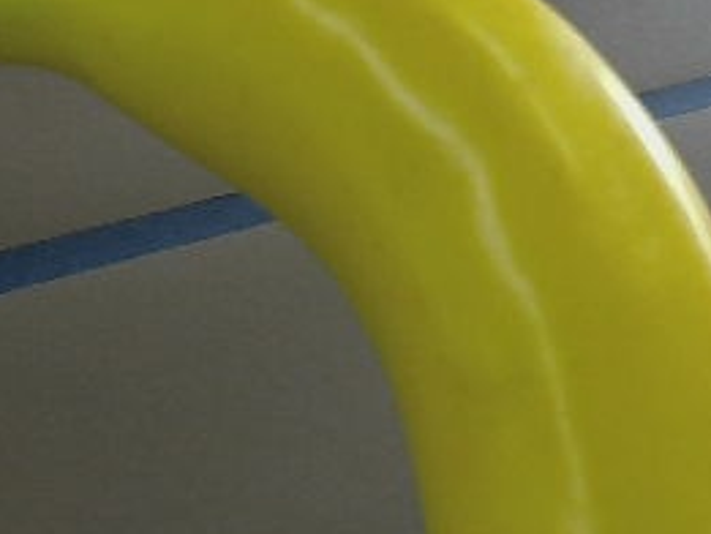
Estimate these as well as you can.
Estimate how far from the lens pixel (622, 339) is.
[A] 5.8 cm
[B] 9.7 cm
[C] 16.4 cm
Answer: B
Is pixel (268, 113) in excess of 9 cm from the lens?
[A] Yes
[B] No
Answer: A
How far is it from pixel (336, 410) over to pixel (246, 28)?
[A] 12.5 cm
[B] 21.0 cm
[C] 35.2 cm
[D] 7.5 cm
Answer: B
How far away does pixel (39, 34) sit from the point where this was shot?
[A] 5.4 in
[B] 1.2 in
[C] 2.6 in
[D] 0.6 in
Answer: A
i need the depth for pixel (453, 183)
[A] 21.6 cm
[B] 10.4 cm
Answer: B
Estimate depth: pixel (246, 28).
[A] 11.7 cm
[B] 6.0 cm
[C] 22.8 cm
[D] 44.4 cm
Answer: A
